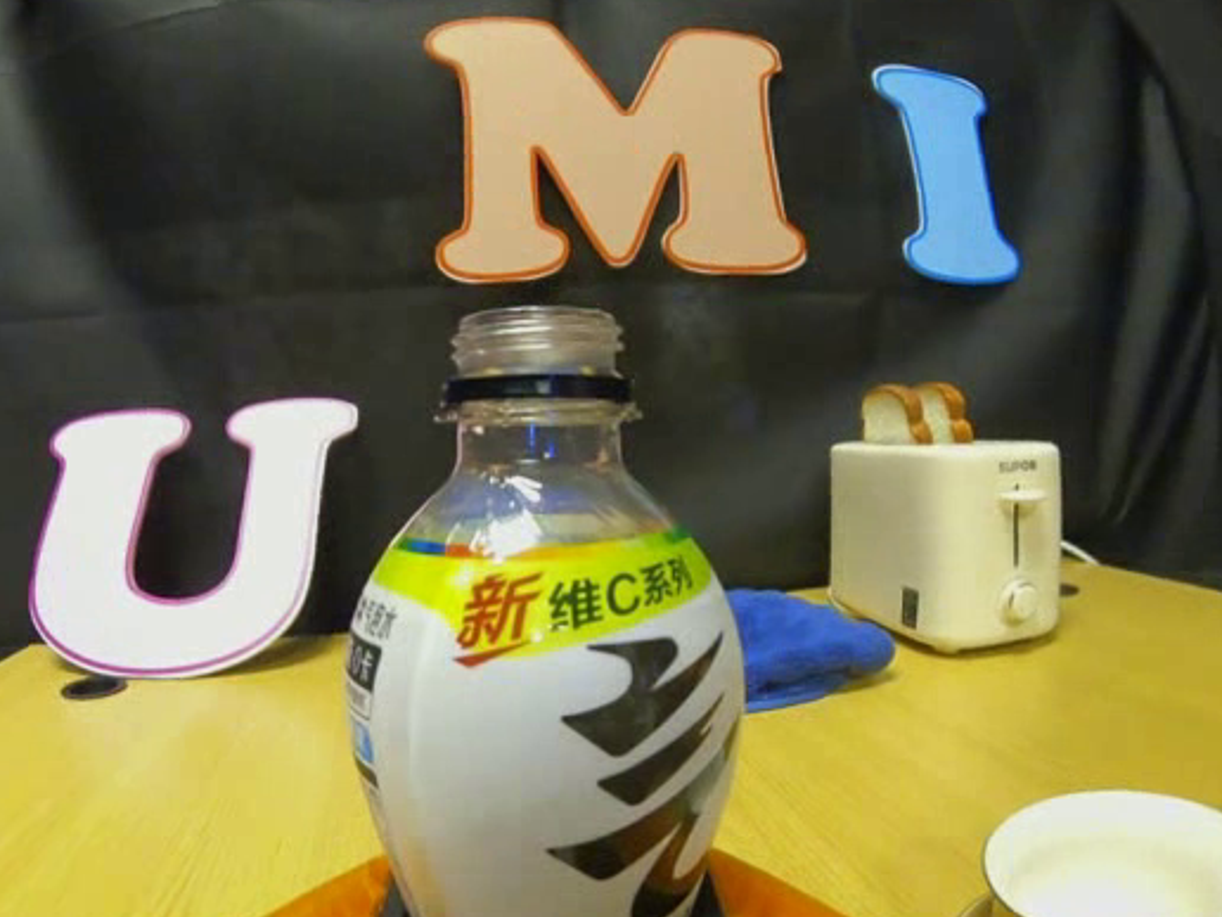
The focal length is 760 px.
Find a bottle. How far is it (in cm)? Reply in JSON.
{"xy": [543, 636], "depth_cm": 8.9}
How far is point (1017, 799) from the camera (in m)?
0.267
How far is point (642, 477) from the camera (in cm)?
69.1
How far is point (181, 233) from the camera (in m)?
0.590
